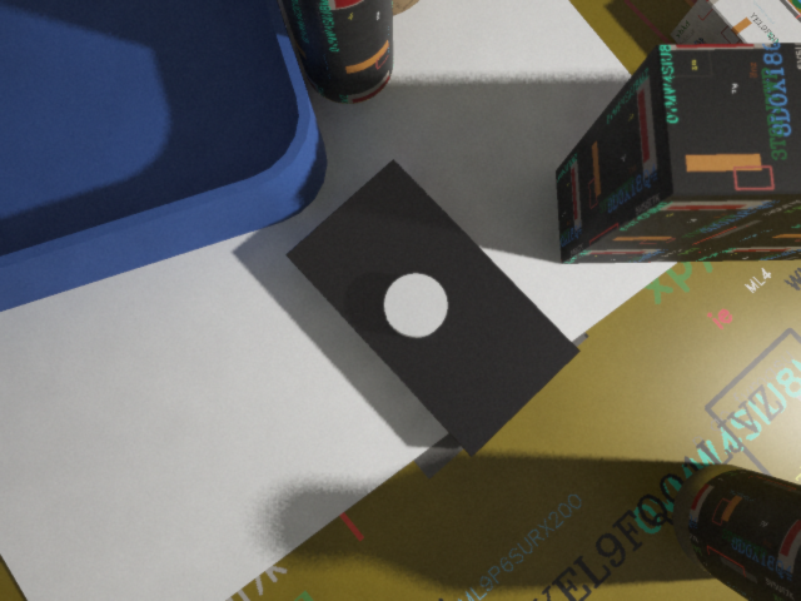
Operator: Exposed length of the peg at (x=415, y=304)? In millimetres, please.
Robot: 13mm
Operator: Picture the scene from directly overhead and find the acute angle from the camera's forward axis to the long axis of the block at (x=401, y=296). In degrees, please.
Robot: 43°
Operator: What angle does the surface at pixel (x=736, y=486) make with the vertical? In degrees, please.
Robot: 0°
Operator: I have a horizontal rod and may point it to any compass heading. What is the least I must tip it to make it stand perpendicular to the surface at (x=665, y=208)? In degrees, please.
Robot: 0°
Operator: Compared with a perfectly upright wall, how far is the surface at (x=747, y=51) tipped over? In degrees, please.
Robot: 90°
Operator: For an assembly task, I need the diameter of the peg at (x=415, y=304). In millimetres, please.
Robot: 31mm
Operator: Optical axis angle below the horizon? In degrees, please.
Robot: 83°
